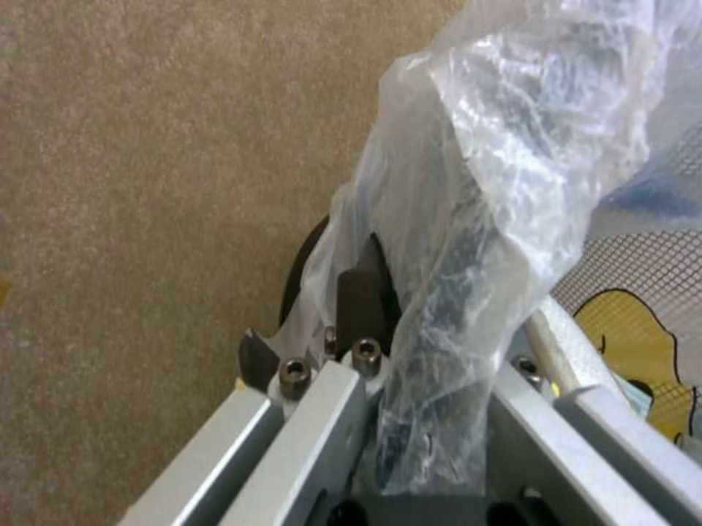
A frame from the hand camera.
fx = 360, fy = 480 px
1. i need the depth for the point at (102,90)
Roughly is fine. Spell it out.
thirty-six centimetres
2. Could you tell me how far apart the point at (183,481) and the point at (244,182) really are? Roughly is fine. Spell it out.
thirty-four centimetres
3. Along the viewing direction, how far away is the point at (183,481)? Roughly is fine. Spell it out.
seven centimetres
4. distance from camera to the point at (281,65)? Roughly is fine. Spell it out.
forty-three centimetres
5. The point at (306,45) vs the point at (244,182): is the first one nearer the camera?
no
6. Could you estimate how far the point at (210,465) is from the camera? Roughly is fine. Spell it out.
eight centimetres
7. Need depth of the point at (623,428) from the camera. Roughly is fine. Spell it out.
eight centimetres
